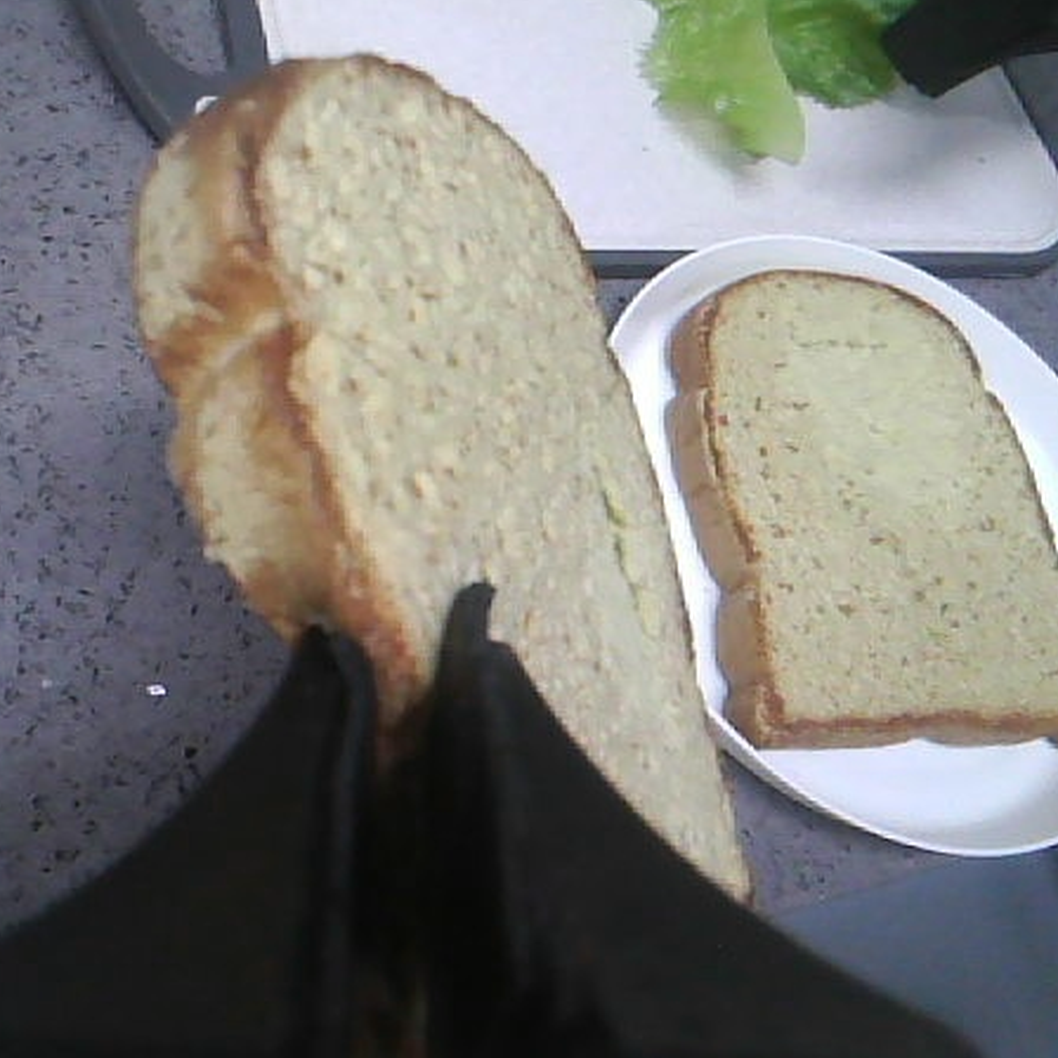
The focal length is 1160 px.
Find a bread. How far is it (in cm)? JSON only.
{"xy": [900, 605], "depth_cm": 30.7}
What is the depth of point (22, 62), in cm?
32.5
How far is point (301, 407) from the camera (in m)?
0.112
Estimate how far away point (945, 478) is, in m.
0.333
